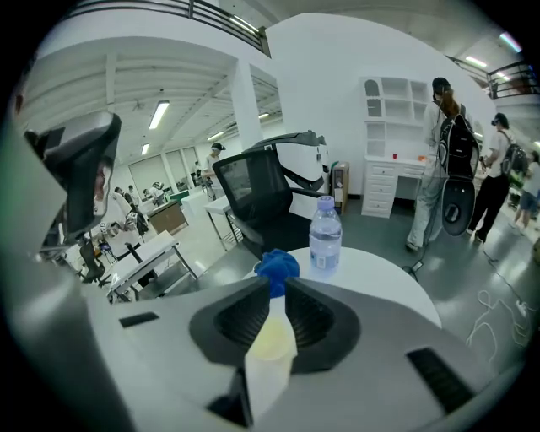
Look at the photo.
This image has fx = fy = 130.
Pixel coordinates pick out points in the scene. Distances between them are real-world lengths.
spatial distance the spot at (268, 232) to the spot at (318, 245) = 61.9 cm
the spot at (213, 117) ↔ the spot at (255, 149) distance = 382.4 cm
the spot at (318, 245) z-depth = 23.9 cm
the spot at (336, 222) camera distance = 22.1 cm
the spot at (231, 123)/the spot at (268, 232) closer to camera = the spot at (268, 232)
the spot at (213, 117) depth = 325.3 cm
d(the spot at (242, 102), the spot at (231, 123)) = 357.9 cm
